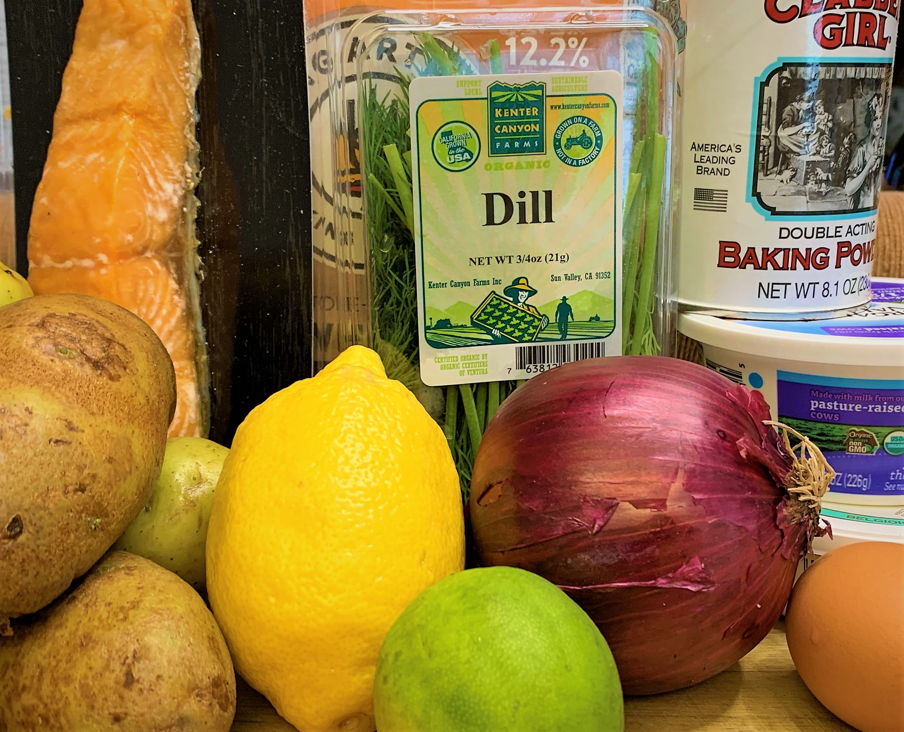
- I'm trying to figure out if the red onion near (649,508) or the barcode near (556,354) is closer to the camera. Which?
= red onion
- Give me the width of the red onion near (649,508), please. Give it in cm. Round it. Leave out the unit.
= 9
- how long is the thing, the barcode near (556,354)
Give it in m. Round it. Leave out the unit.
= 0.03
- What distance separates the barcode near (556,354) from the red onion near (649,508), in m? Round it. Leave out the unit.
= 0.09
